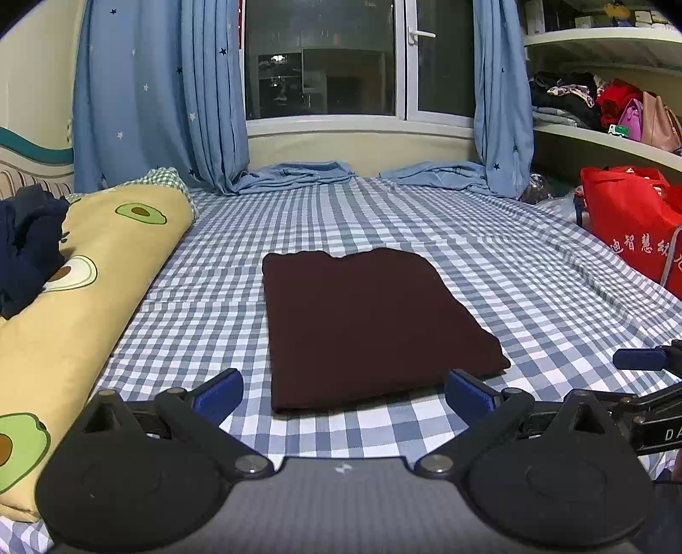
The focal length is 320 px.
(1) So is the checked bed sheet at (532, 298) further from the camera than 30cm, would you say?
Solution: Yes
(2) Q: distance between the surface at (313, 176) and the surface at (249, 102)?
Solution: Approximately 53.5cm.
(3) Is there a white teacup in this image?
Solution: No
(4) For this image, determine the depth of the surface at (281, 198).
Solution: It's 112.0cm away.
